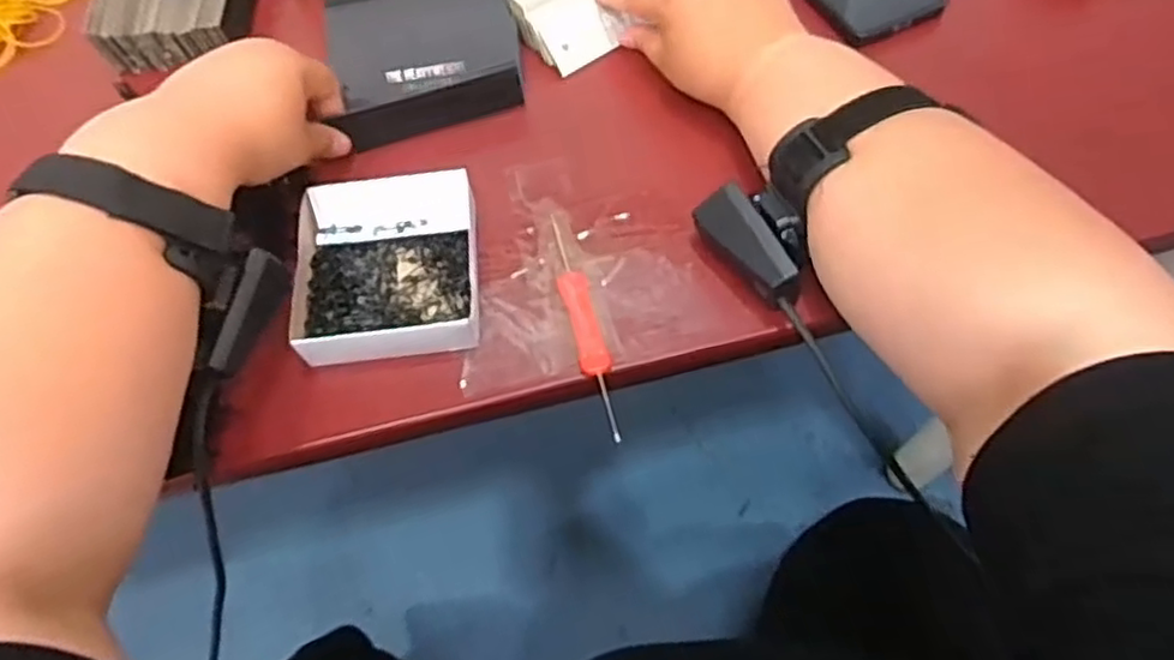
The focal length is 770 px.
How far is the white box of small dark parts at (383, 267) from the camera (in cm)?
44.5
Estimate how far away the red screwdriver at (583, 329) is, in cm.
42.9
